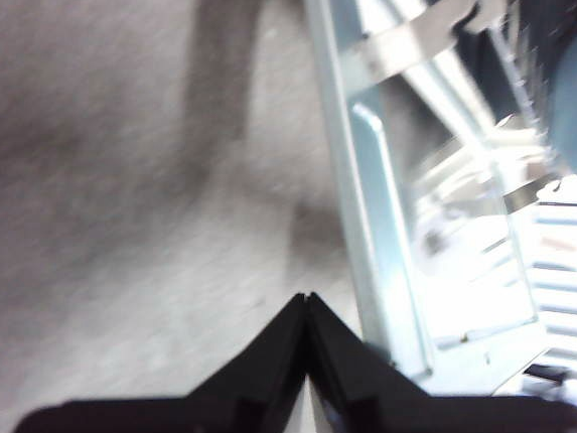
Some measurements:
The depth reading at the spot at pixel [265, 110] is 207 mm.
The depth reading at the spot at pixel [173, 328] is 171 mm.
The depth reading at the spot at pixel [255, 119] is 202 mm.
